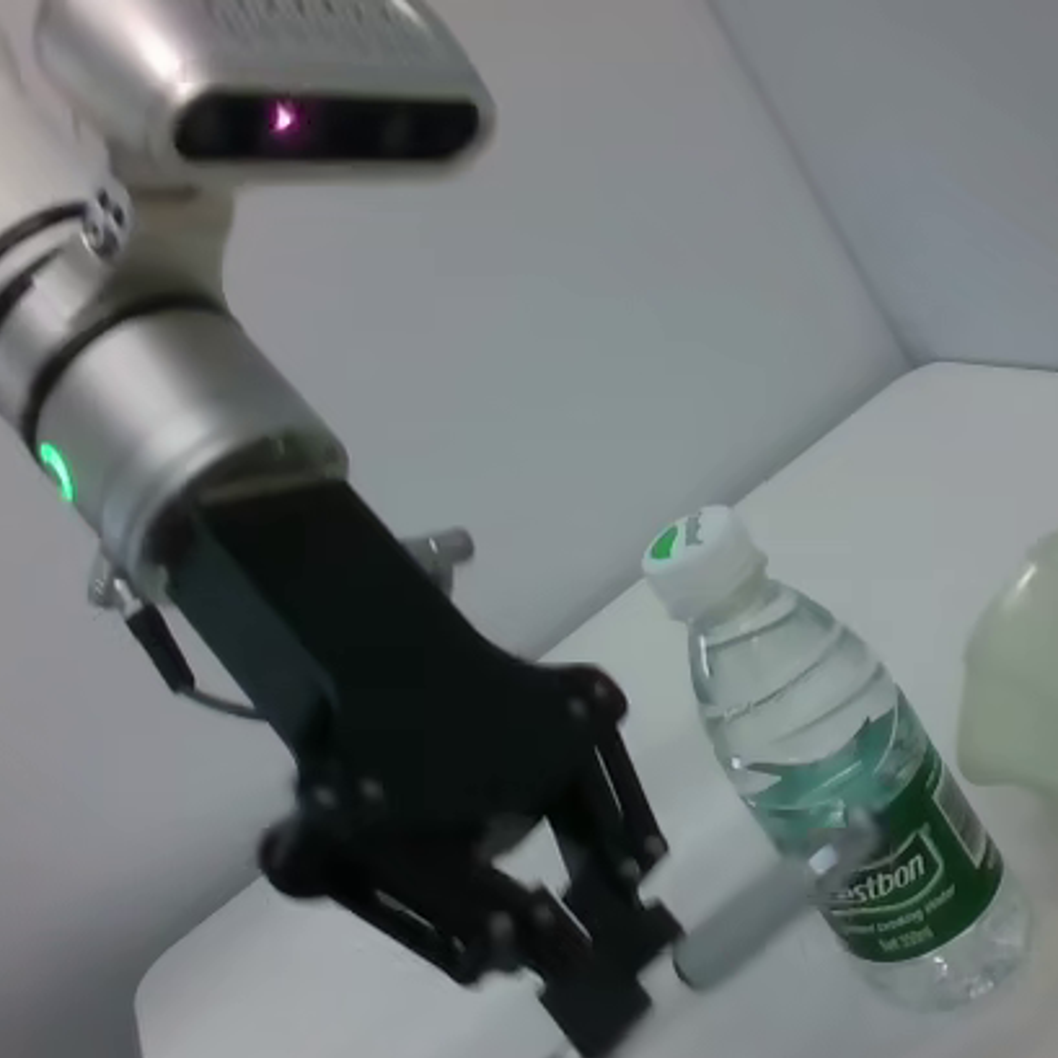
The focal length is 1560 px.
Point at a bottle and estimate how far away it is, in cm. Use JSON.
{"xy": [816, 735], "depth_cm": 46.2}
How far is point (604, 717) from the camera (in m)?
0.39
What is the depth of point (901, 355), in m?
0.98
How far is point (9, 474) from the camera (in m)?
0.82
